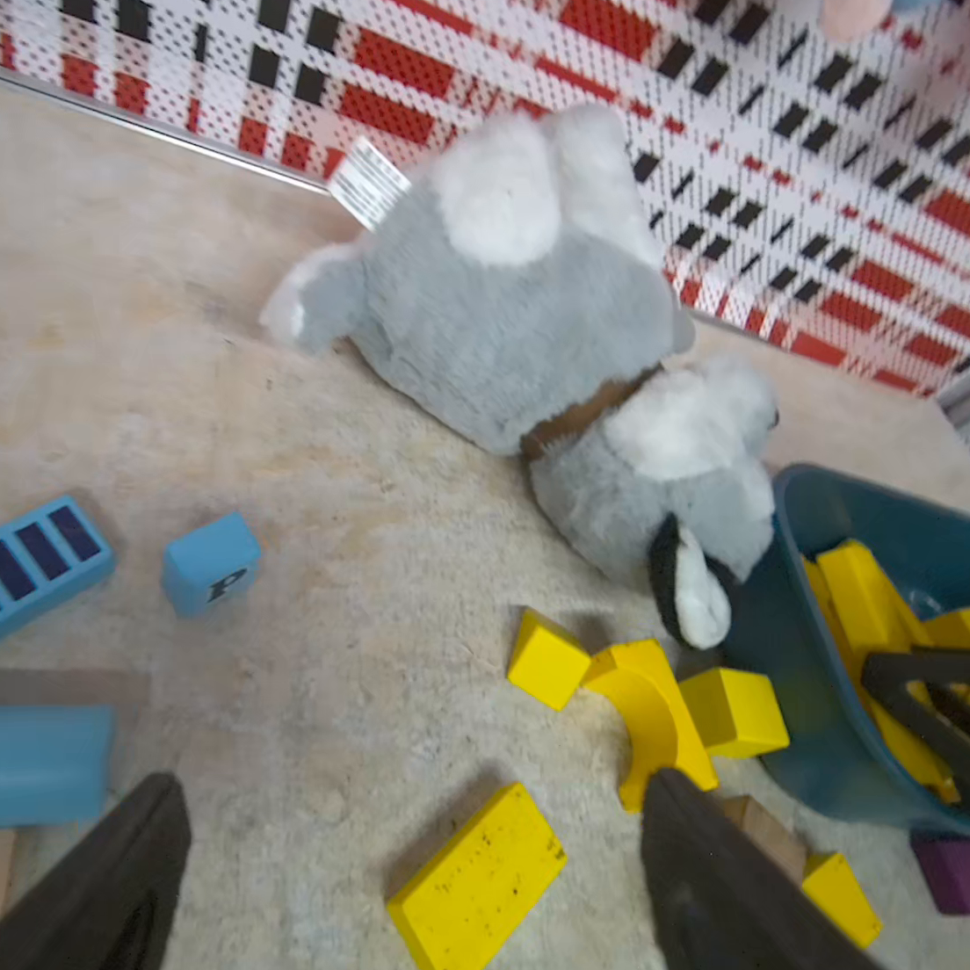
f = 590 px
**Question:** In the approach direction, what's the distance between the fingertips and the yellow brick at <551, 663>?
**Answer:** 131 millimetres

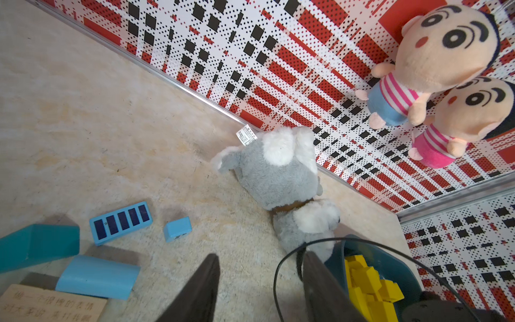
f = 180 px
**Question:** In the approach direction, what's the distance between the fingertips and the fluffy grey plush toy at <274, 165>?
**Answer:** 194 millimetres

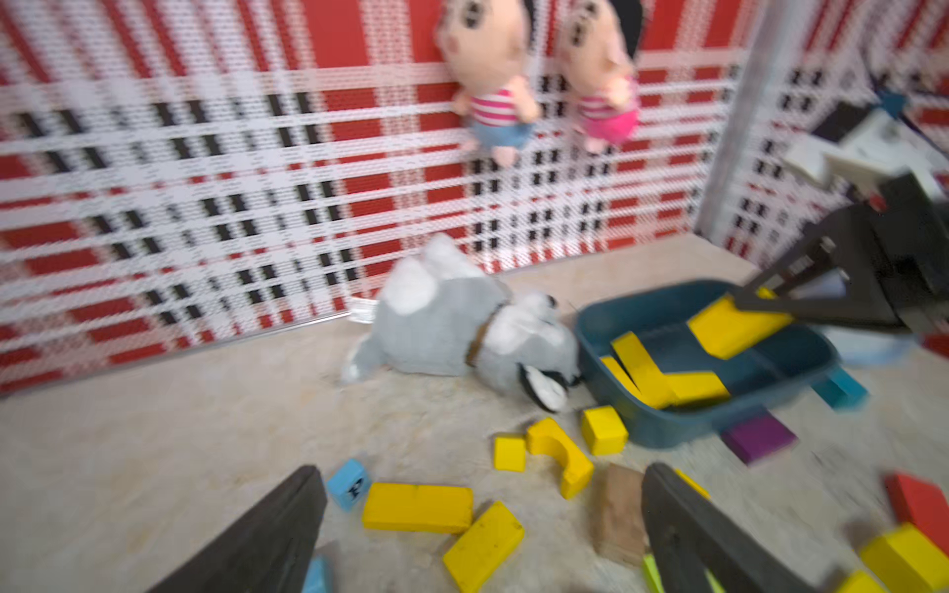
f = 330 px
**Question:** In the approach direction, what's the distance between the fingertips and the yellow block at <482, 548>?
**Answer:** 83 millimetres

